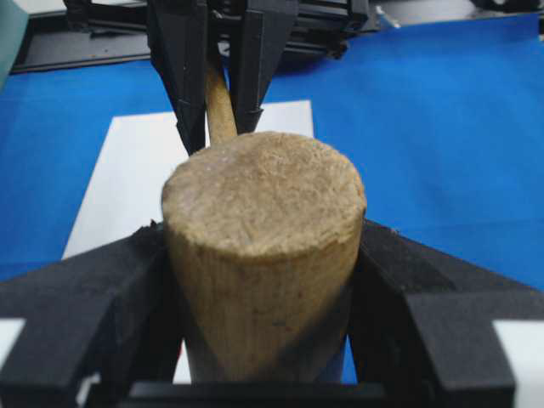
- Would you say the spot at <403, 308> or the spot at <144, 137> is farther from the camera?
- The spot at <144, 137>
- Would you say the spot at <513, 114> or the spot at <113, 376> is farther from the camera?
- The spot at <513, 114>
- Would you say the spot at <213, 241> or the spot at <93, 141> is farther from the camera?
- The spot at <93, 141>
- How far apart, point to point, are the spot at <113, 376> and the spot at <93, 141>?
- Approx. 0.526 meters
